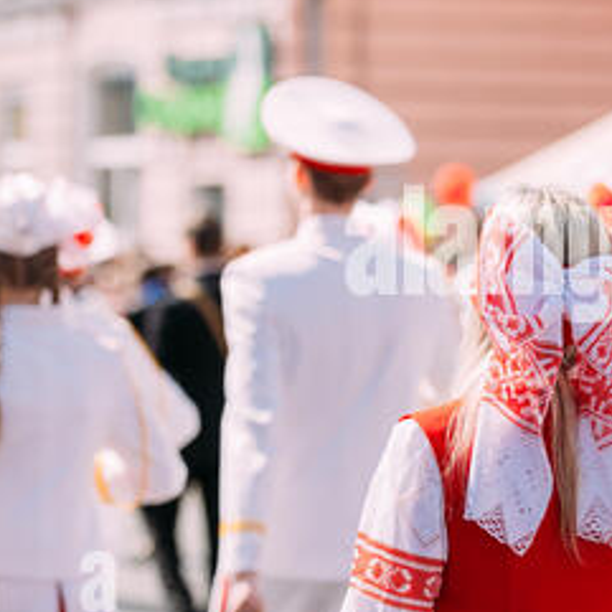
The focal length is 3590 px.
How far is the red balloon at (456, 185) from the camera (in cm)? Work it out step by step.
Opposite edges: (431, 185), (476, 185)
Real span ≈ 19.7 cm
Apparent span = 476 - 431 = 45 px
Distance = focal length * real span / apparent span = 3590 * 19.7 / 45 = 1571.6 cm
